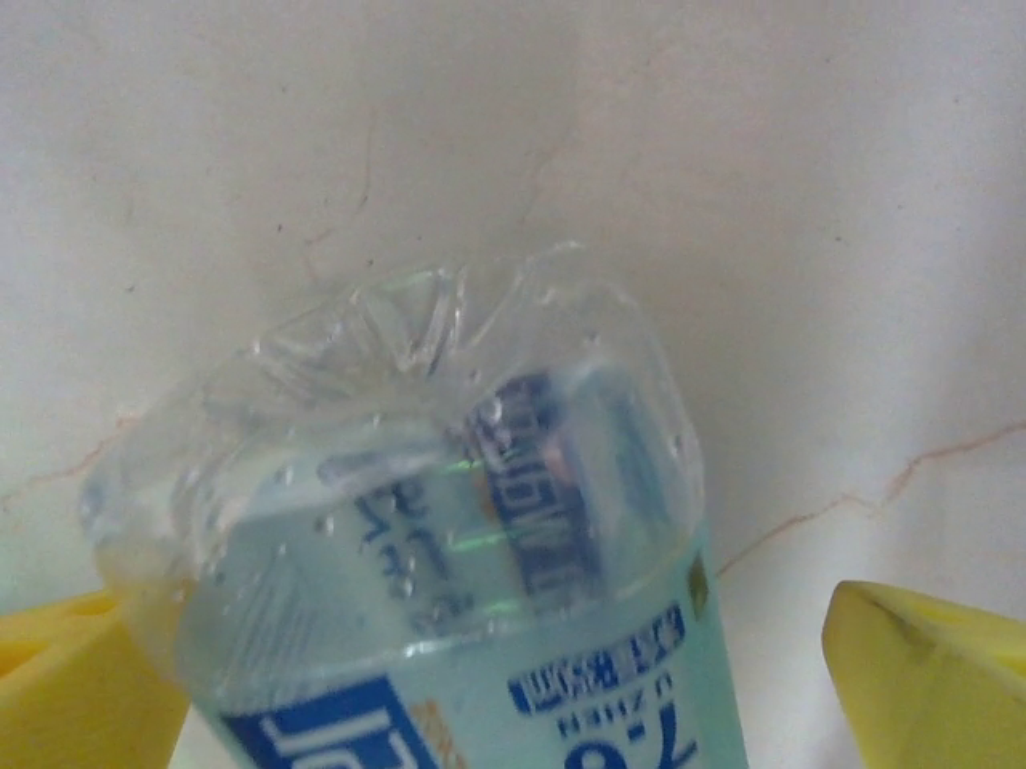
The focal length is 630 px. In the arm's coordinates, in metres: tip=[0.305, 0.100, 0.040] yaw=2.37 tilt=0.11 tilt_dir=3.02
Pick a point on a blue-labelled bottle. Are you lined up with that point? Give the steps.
Blue-labelled bottle: at (448, 545)
Going straight down, the gripper lands at: (518, 609)
Error right in the image ≈ -0.010 m
Error up in the image ≈ 0.023 m
Image right, in the arm's axes = (cos(yaw), sin(yaw)) = (cos(2.37), sin(2.37)) = (-0.717, 0.697)
Image up, in the arm's axes = (-sin(yaw), cos(yaw)) = (-0.697, -0.717)
Move = error right × image right + error up × image up = -0.010 × (-0.717, 0.697) + 0.023 × (-0.697, -0.717) = (-0.009, -0.023) m
New position = tip + move = (0.305, 0.100) + (-0.009, -0.023) = (0.296, 0.077) m
Length of the move = √((-0.009)² + (-0.023)²) = 0.025 m
Lined up (within 0.02 m)? 0.025 ≥ 0.02, so no
